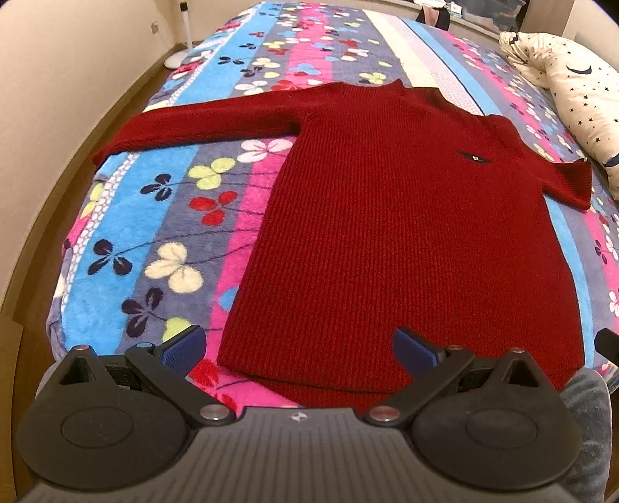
Can you tell me whether the spot at pixel (239, 242) or the spot at pixel (216, 173) is closer to the camera? the spot at pixel (239, 242)
Say the depth of the dark red knitted sweater @ (406, 240). I need it in cm. about 33.7 cm
Quick check: how far is the dark red knitted sweater @ (406, 240) from the striped flower blanket @ (163, 217), in cm? about 31.1 cm
The striped flower blanket @ (163, 217) vs the spot at pixel (105, 138), which is nearer the lens? the striped flower blanket @ (163, 217)
